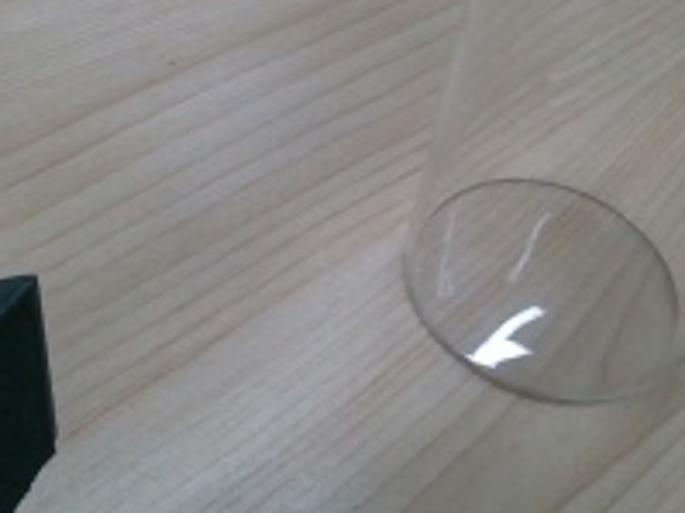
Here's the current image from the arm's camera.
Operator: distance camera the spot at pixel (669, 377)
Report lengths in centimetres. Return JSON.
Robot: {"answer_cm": 15.9}
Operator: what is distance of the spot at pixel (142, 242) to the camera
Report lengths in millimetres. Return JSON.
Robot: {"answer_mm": 166}
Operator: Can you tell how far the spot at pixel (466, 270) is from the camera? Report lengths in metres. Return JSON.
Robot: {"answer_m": 0.151}
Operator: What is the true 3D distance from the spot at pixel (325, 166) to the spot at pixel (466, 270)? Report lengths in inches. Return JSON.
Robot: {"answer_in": 2.1}
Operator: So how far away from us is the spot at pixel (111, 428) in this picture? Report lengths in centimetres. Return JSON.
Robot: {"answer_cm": 13.9}
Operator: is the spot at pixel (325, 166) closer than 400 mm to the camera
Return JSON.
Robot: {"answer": true}
